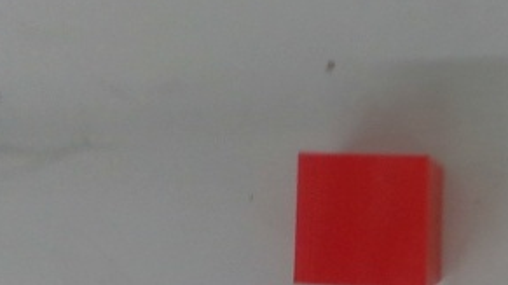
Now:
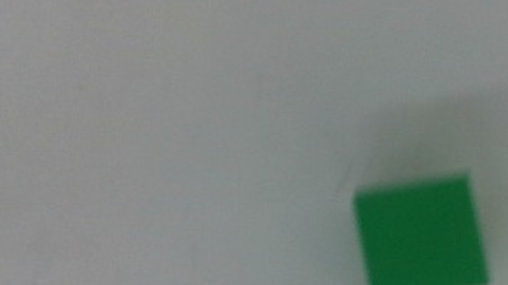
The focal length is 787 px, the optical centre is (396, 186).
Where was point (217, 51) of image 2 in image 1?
out of view
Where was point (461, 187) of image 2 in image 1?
out of view
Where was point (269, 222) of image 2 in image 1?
out of view
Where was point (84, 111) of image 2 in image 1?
out of view
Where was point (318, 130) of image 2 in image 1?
out of view
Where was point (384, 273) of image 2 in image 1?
out of view
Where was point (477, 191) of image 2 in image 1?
out of view
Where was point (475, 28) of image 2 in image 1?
out of view
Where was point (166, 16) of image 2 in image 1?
out of view
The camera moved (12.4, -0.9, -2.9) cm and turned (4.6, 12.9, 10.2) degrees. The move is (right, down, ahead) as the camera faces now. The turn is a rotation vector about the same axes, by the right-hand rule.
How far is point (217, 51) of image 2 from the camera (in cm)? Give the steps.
In image 1: out of view, so can't triangulate
Estimated depth ≈ 37.7 cm
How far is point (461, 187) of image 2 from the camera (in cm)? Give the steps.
In image 1: out of view, so can't triangulate
Estimated depth ≈ 32.3 cm
